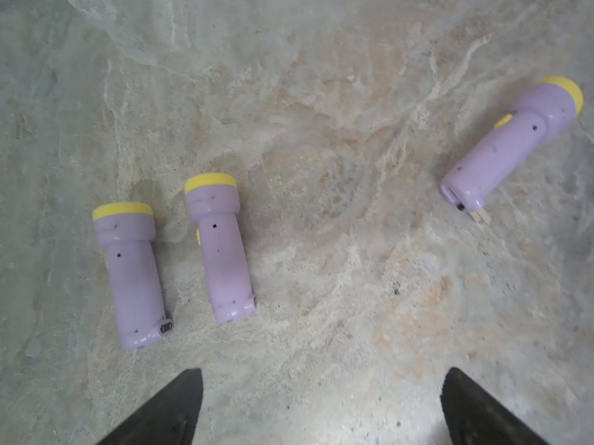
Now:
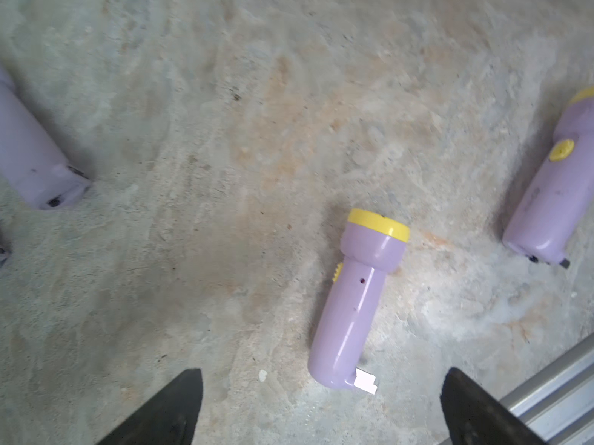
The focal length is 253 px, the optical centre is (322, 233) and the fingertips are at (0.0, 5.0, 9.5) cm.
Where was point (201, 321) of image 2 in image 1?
out of view
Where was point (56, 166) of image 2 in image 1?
[248, 299]
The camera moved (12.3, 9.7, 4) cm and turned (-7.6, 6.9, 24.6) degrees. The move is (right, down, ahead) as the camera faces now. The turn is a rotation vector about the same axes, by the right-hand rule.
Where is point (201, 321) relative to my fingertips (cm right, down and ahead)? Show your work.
Match in image 1: out of view, so can't triangulate
Depth ~ 20.7 cm
Right of the camera ~ -9.8 cm
Down from the camera ~ 6.7 cm
Offset = (right, down, depth) - fingertips = (-9.8, 6.7, 20.7) - (0.0, 5.0, 9.5) = (-9.8, 1.7, 11.2) cm
Would the fingertips close on that exact spot? no
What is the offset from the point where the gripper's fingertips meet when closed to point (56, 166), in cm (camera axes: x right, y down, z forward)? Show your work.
Match in image 1: (248, 299)
Lens distortion: small
Without the rotation = (248, 299) rotated by (7.6, -6.9, -24.6) degrees = (245, 298)
Parallax in x = 245 - 56 = 189 px
Pixels from centre = 245 - 322 = -77 px
Depth = (focal length * move right - pixels from centre * move ahead) / parallax = (253 * 12.3 - (-77) * 4) / 189 = (3111.9 - (-308)) / 189 = 3419.9 / 189 = 18.1 cm
Right of the camera ~ -19.0 cm
Down from the camera ~ -4.6 cm
Offset = (right, down, depth) - fingertips = (-19.0, -4.6, 18.1) - (0.0, 5.0, 9.5) = (-19.0, -9.6, 8.6) cm
Would the fingertips close on that exact spot? no
